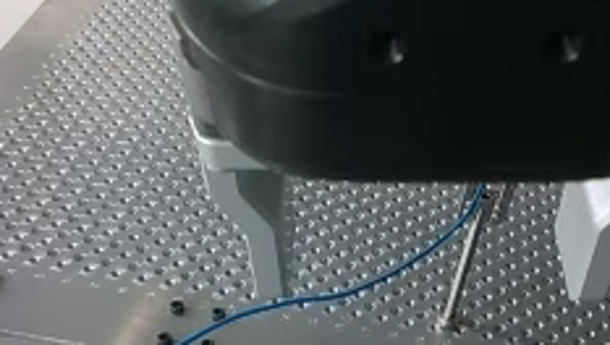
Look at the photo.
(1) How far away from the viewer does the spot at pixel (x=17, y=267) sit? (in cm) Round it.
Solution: 60 centimetres
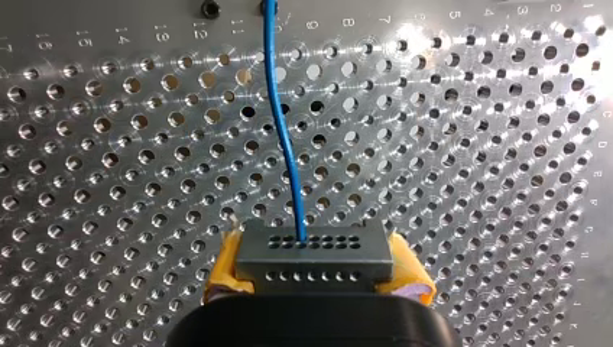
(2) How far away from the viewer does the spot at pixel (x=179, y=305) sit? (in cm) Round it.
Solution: 29 centimetres
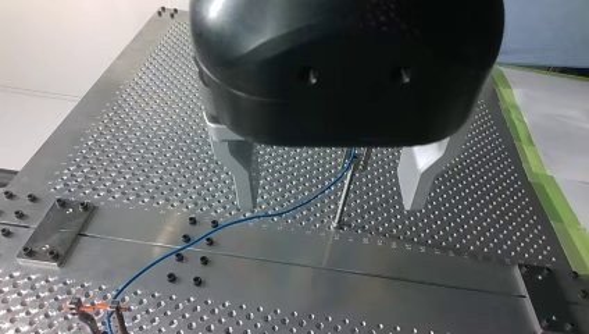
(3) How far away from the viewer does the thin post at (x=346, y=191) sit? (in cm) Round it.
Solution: 55 centimetres
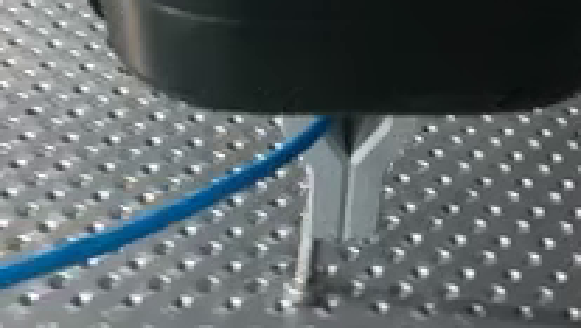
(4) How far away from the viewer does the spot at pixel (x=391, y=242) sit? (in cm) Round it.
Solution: 37 centimetres
